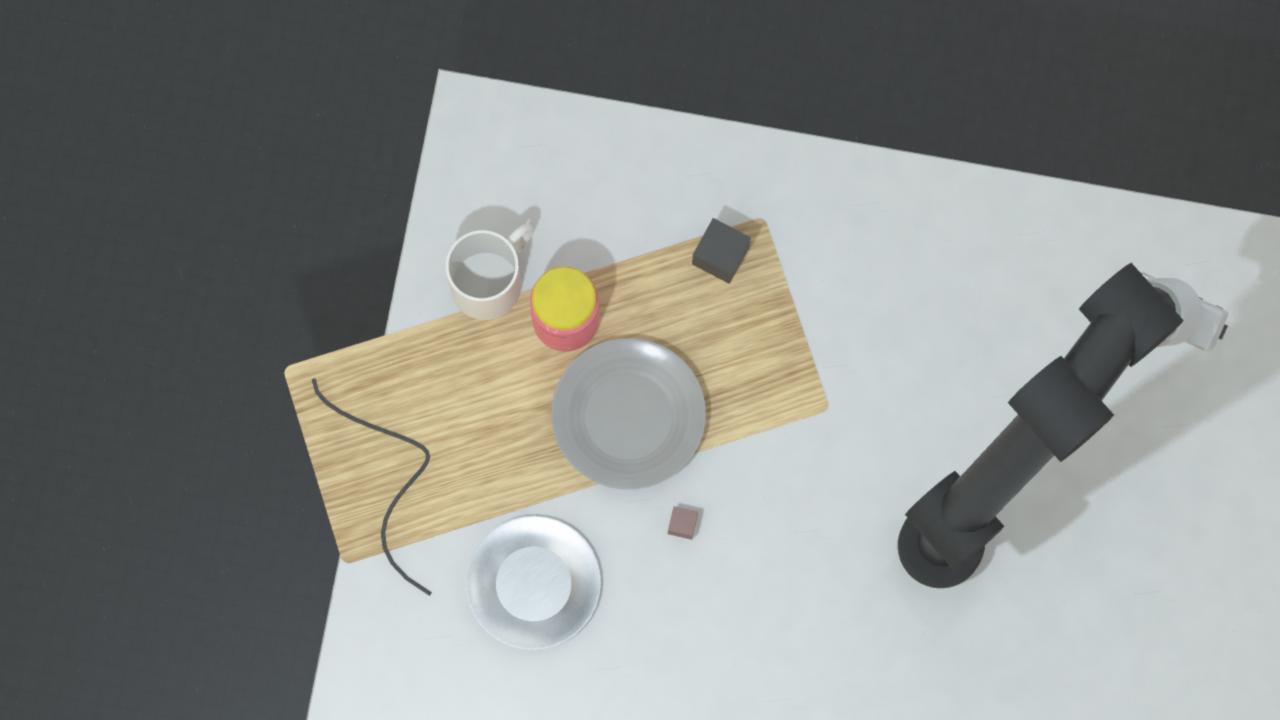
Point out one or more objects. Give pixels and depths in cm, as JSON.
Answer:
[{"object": "jar", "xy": [564, 308], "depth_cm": 368.5}, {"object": "block", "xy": [682, 522], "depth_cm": 372.4}]

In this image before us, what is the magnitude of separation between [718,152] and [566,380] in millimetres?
323

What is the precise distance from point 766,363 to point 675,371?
0.345 ft

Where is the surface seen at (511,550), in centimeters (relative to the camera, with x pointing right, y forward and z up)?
(-14.4, 374.0, -21.3)

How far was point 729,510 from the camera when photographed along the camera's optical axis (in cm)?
375.6

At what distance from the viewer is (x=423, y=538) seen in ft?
12.294

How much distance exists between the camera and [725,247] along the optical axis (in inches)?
148.32

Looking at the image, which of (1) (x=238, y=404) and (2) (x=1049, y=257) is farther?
(1) (x=238, y=404)

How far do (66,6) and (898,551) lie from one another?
4.907 feet

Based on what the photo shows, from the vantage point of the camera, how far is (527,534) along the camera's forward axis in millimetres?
3739

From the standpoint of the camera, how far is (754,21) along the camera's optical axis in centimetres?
452.2

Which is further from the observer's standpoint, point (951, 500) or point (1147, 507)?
point (1147, 507)

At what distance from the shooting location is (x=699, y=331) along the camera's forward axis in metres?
3.797

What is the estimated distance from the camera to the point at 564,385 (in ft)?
12.347

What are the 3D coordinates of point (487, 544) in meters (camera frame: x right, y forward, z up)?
(-0.170, 3.733, -0.206)

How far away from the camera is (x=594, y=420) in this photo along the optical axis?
12.373ft

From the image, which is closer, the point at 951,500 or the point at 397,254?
the point at 951,500

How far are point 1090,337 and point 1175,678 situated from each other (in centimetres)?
54.0
